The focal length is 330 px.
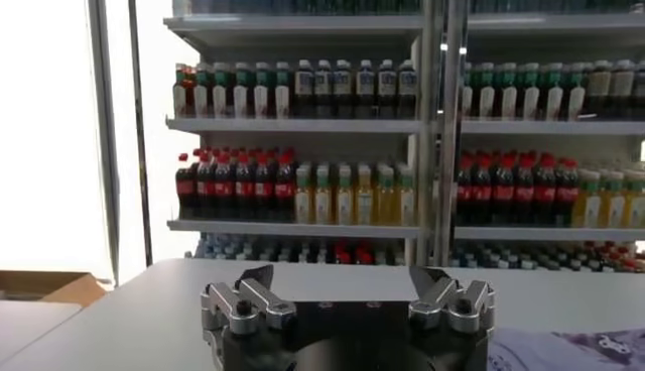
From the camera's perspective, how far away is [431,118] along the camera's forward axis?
1.066m

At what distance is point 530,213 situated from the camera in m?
1.144

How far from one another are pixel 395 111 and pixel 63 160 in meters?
1.832

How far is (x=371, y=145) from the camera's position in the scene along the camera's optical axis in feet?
4.748

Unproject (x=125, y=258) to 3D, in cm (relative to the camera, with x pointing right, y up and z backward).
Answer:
(-117.9, -41.1, -193.5)

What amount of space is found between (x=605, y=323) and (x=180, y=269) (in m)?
0.666

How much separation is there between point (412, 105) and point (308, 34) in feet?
1.456

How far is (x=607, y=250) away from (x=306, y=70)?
1.303 metres

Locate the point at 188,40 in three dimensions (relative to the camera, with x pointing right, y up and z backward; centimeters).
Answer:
(-53.8, 58.2, -129.6)

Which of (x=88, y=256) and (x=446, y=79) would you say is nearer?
(x=446, y=79)

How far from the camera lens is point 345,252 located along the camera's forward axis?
4.042 ft

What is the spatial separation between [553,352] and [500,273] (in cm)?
25.4

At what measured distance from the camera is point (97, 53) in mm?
1705

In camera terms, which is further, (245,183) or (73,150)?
(73,150)

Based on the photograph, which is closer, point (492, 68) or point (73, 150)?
point (492, 68)

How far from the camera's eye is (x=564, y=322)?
453 mm

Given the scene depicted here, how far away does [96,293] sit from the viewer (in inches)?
74.20

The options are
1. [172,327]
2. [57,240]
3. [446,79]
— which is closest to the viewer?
[172,327]

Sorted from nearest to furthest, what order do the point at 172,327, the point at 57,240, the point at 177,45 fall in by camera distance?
the point at 172,327 → the point at 177,45 → the point at 57,240

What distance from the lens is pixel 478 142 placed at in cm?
141.3

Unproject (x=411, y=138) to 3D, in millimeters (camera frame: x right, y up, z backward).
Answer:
(368, 213, -1413)

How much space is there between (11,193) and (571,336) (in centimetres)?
254.4

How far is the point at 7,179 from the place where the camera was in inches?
72.57
